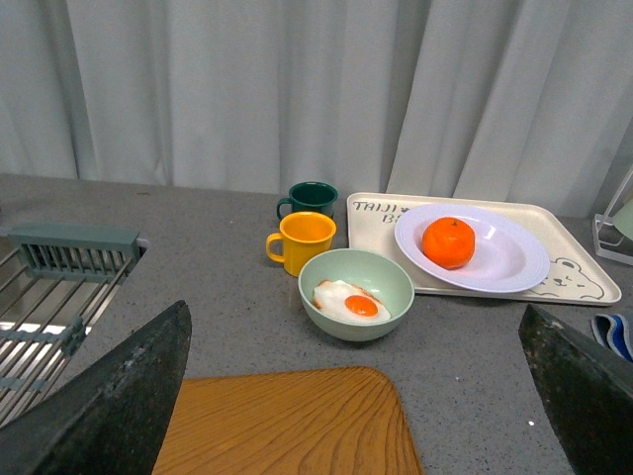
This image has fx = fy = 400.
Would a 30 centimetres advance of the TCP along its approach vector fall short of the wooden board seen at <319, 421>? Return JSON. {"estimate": false}
